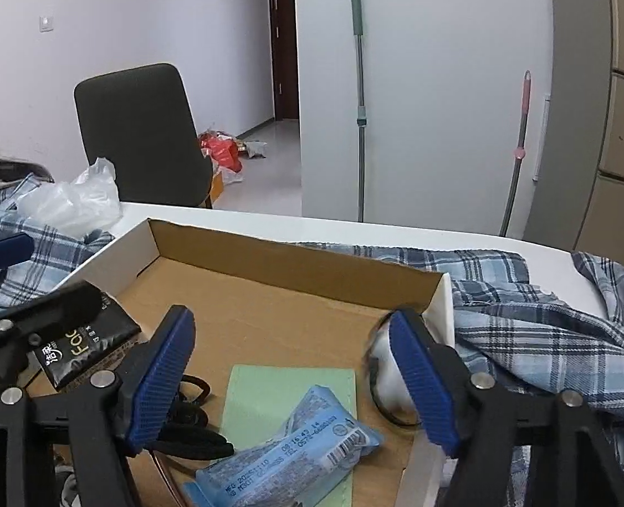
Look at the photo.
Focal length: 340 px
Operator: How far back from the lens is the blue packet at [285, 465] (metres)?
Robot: approx. 0.110 m
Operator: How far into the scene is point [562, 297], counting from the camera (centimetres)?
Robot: approx. 24.2 cm
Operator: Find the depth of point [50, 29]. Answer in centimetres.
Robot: approx. 104.3 cm
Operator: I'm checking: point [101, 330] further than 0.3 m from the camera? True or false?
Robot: false
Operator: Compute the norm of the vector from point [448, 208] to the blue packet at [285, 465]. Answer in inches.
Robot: approx. 50.6 in
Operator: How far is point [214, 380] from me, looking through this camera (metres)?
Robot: approx. 0.185 m
